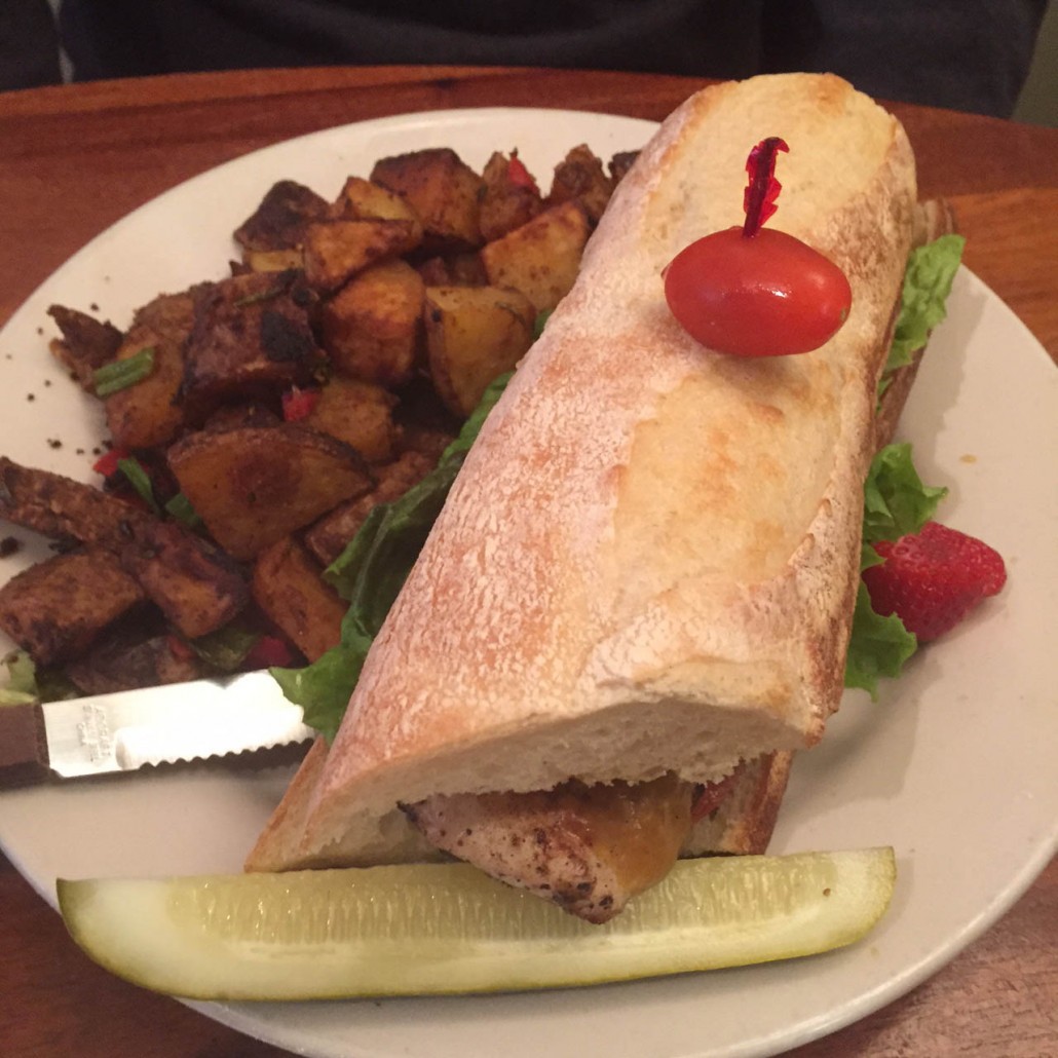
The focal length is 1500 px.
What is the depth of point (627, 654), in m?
0.228
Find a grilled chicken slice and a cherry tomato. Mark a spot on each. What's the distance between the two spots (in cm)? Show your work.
Grilled chicken slice: at (567, 839), depth ≈ 24.0 cm
Cherry tomato: at (756, 293), depth ≈ 24.0 cm
Offset across the image ≈ 9.3 cm
Depth offset = 24.0 - 24.0 = 0.0 cm
Total distance = √(offset across the image² + depth offset²) = √(9.3² + 0.0²) = 9.3 cm
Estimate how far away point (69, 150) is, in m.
0.393
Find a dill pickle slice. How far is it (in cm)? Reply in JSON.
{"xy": [464, 924], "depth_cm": 24.3}
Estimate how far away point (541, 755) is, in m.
0.236
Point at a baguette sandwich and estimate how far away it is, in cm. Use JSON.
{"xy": [640, 543], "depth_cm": 23.9}
